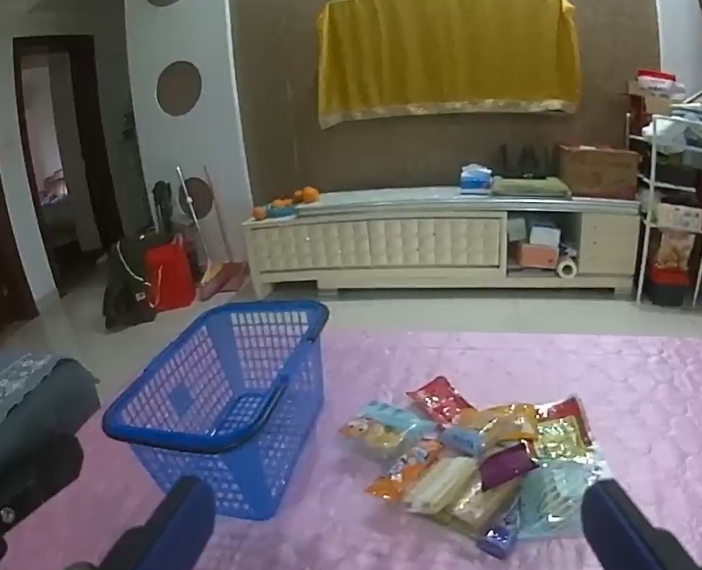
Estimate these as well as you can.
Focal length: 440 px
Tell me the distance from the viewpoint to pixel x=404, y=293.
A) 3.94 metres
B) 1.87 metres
B
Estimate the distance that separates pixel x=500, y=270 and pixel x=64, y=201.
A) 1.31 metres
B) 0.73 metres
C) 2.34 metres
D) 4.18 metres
D
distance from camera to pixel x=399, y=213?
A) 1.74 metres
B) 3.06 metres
A
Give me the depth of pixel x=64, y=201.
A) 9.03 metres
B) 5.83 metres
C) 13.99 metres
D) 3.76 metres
D
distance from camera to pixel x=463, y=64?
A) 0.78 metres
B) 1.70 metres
B
